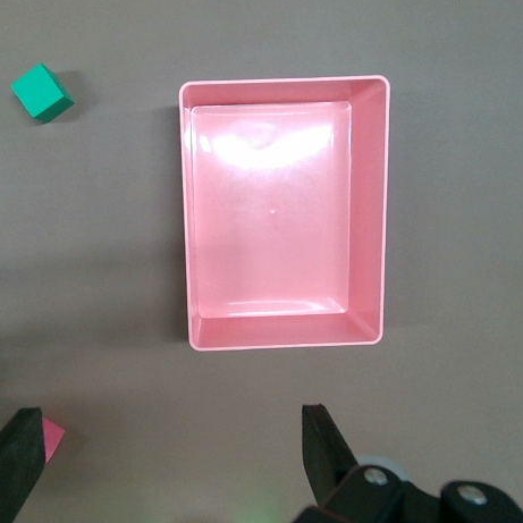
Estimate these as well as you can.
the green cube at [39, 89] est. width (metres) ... 0.053
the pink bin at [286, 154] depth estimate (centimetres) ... 60.6
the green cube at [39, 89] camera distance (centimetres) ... 54.5
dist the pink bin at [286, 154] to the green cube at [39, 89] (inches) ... 13.1
